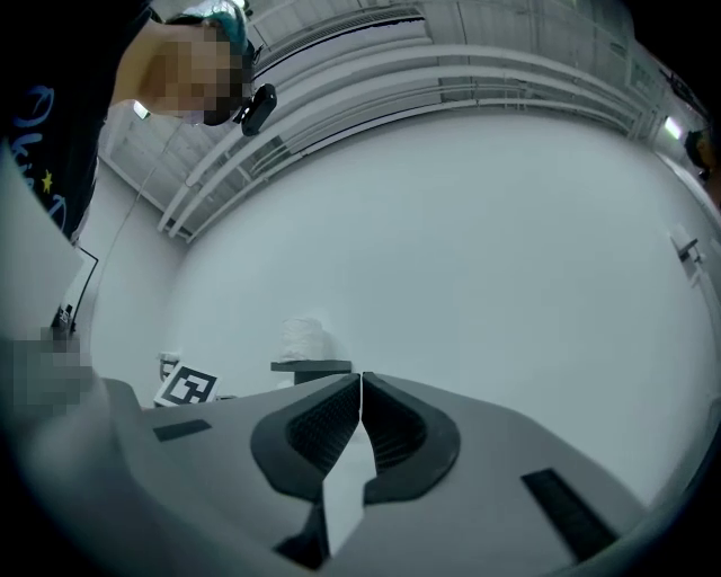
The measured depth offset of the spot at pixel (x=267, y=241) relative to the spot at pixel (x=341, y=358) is 0.373 m.
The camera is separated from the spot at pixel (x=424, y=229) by 0.475 m.
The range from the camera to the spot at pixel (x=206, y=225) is 1.553 m.
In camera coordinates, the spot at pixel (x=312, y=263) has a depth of 0.574 m.
